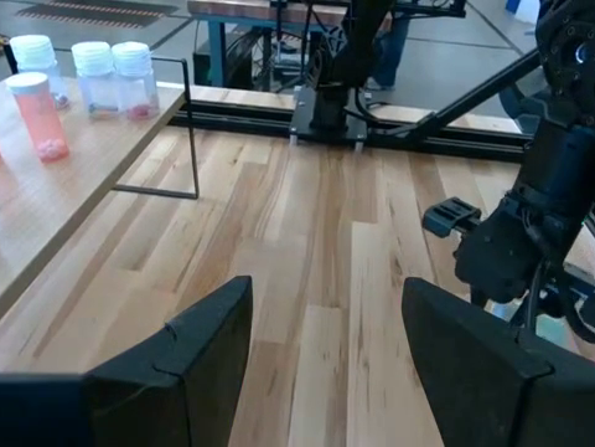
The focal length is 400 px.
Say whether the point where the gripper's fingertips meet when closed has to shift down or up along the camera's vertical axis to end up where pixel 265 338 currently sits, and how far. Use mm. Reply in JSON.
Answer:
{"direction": "down", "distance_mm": 87}

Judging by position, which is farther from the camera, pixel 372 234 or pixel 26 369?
pixel 372 234

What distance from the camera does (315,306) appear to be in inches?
16.10

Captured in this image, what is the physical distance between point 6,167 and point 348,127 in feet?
1.62

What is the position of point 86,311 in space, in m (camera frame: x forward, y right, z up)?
(0.387, -0.205, -0.085)

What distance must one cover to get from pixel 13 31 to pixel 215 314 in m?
4.46

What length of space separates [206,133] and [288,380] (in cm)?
47.0

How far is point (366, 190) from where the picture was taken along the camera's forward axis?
0.58 m

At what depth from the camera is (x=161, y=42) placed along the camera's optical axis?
3494 mm

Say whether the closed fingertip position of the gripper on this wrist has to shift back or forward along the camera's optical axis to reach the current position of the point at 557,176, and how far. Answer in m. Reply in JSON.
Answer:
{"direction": "forward", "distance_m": 0.156}

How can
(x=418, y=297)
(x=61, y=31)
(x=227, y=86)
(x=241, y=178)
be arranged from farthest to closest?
(x=61, y=31) → (x=227, y=86) → (x=241, y=178) → (x=418, y=297)

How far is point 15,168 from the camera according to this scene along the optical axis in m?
0.31

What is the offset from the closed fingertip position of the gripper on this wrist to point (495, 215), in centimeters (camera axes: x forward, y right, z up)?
(18.9, 13.7, 2.6)

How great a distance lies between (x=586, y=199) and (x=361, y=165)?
15.23 inches

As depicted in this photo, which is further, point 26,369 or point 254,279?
point 254,279

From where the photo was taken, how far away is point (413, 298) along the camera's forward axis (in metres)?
0.10

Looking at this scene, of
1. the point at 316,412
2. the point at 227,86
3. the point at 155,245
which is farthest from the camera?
the point at 227,86

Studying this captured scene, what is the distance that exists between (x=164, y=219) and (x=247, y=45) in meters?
1.99

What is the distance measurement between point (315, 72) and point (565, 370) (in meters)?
0.62

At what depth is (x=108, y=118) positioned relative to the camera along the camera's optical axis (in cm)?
38.3

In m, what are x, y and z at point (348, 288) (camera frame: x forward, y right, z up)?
(0.430, 0.055, -0.070)

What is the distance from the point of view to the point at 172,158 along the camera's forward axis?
24.29 inches

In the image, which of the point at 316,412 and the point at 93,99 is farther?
the point at 93,99

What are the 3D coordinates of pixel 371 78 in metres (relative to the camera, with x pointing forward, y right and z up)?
(0.656, 0.120, 0.236)

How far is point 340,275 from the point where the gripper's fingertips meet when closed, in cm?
33.9

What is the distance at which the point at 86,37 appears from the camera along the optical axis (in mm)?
3452

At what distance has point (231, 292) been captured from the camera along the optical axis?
92 mm
